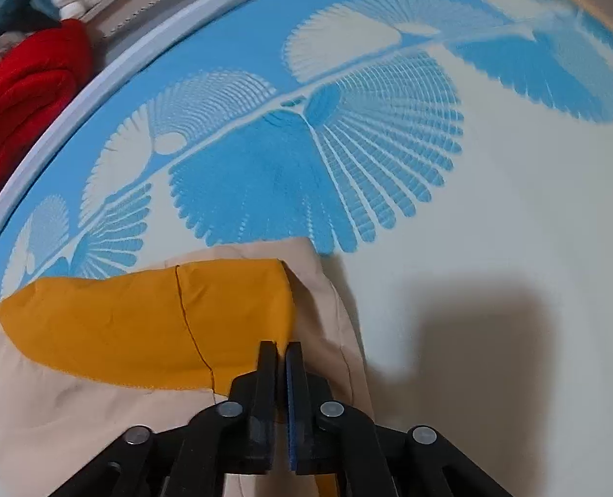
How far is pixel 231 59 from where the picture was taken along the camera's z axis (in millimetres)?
297

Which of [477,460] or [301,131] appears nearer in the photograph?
[477,460]

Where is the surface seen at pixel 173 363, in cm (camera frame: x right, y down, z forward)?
(-6.6, 5.7, 13.2)

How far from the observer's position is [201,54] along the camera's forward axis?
33.2 centimetres

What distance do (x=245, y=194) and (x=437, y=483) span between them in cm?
19.6

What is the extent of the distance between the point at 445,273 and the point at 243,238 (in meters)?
0.124

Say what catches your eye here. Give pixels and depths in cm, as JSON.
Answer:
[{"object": "orange panel", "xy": [139, 325], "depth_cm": 12.7}]

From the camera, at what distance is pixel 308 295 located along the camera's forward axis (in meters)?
0.137

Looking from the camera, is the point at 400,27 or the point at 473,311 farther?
the point at 400,27

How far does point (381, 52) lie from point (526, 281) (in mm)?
225

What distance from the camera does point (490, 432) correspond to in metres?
0.109

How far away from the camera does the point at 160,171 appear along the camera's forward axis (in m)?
0.251

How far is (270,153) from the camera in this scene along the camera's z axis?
215mm

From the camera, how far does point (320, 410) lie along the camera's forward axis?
7.3 cm

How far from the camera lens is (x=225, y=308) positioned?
0.129 meters

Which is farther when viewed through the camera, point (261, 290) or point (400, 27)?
point (400, 27)

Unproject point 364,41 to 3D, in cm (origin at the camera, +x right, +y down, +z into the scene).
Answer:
(6.2, -20.5, 24.3)

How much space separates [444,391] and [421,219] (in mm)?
94
